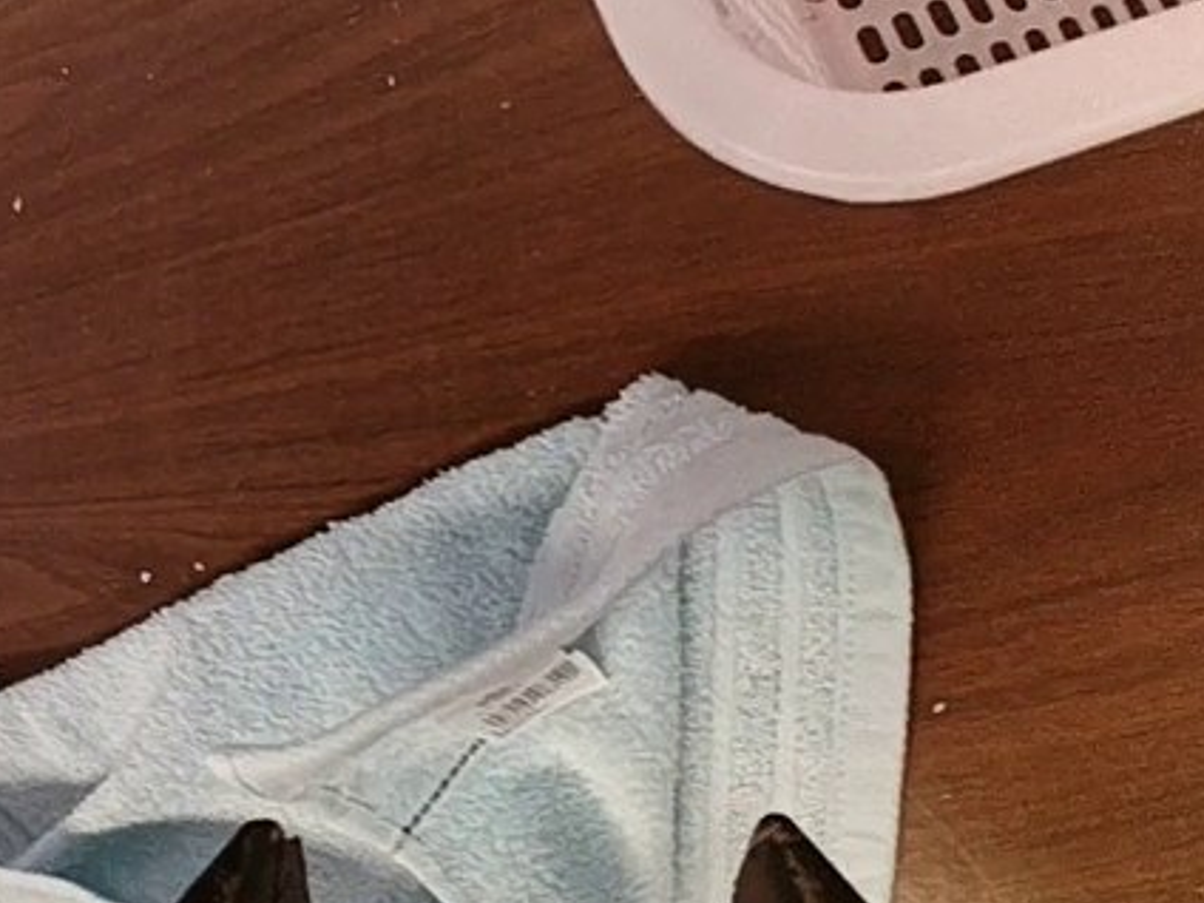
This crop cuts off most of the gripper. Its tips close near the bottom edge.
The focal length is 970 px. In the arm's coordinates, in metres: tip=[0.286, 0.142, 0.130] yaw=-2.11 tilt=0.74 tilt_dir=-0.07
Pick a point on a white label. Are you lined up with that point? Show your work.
White label: at (572, 677)
Where the gripper would land if it went straight down: (717, 716)
Error right in the image ≈ -0.027 m
Error up in the image ≈ 0.010 m
Image right, in the arm's axes = (cos(yaw), sin(yaw)) = (cos(-2.11), sin(-2.11)) = (-0.513, -0.858)
Image up, in the arm's axes = (-sin(yaw), cos(yaw)) = (0.858, -0.513)
Move = error right × image right + error up × image up = -0.027 × (-0.513, -0.858) + 0.010 × (0.858, -0.513) = (0.022, 0.018) m
Target = tip + move = (0.286, 0.142) + (0.022, 0.018) = (0.308, 0.160) m
Distance to move = √(0.022² + 0.018²) = 0.028 m
Lined up (within 0.02 m)? 0.028 ≥ 0.02, so no
